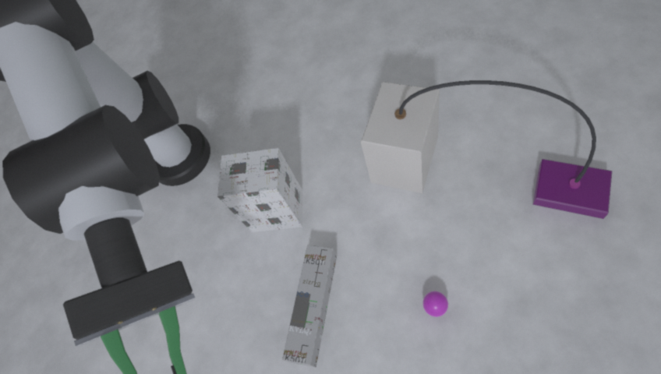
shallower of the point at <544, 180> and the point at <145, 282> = The point at <145, 282>
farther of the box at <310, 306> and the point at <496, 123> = The point at <496, 123>
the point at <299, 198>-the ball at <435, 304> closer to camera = The ball at <435, 304>
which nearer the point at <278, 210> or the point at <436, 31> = The point at <278, 210>
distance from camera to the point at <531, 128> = 0.824 m
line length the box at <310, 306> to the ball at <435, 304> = 0.198 m
